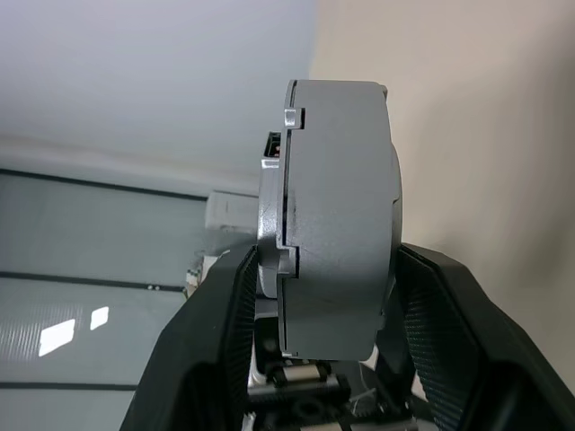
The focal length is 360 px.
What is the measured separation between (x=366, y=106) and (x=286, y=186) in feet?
0.117

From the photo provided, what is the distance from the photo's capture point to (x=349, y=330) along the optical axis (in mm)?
98

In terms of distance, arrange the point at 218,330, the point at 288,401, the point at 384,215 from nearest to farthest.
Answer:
1. the point at 218,330
2. the point at 384,215
3. the point at 288,401

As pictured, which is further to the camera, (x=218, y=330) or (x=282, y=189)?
(x=282, y=189)

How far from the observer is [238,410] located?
0.069m

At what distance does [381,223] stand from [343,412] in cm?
11.3

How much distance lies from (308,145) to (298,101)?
17 mm

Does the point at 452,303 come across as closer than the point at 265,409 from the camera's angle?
Yes

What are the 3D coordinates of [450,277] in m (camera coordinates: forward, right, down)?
(0.073, 0.035, 0.013)

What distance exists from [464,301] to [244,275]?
0.148ft

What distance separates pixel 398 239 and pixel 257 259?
3.8cm

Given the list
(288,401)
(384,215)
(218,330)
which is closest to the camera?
(218,330)

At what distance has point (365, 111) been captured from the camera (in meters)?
0.101

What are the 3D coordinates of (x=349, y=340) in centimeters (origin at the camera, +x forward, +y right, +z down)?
(10.0, 1.9, 3.6)

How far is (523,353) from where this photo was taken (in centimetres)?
6.2

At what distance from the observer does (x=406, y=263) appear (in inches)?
3.44

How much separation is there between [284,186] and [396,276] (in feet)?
0.126

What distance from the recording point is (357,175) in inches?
3.61

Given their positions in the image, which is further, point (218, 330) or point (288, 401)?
point (288, 401)

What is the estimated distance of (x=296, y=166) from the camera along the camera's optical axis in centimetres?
9.2

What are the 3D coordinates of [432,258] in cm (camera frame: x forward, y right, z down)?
(8.2, 3.5, 1.0)

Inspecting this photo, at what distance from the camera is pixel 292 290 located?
0.091m

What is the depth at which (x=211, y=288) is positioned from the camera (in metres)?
0.073
